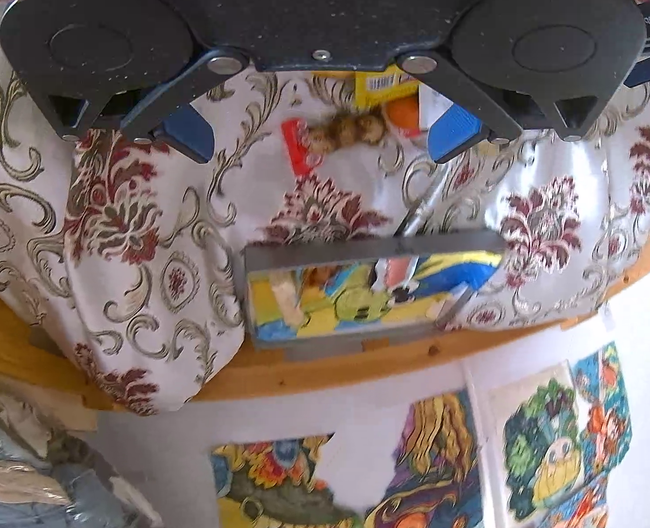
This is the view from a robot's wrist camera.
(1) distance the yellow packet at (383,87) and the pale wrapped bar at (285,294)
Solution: Approx. 25 cm.
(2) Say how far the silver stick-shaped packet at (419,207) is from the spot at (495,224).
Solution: Approx. 15 cm.
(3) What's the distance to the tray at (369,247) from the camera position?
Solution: Approx. 37 cm.
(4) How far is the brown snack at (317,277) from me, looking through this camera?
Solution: Approx. 40 cm.
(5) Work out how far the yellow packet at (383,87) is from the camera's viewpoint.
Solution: Approx. 25 cm.
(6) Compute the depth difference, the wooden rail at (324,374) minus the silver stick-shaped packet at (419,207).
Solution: Approx. 18 cm.
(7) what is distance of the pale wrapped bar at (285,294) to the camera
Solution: Approx. 38 cm.
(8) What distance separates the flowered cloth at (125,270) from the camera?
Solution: Approx. 26 cm.
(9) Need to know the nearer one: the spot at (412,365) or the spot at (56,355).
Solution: The spot at (56,355).
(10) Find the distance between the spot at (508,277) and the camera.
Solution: Approx. 46 cm.
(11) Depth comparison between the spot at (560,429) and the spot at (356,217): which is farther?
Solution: The spot at (560,429).
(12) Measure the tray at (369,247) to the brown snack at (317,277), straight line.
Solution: Approx. 7 cm.
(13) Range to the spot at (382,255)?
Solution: Approx. 37 cm.
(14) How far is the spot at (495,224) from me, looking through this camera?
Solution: Approx. 43 cm.
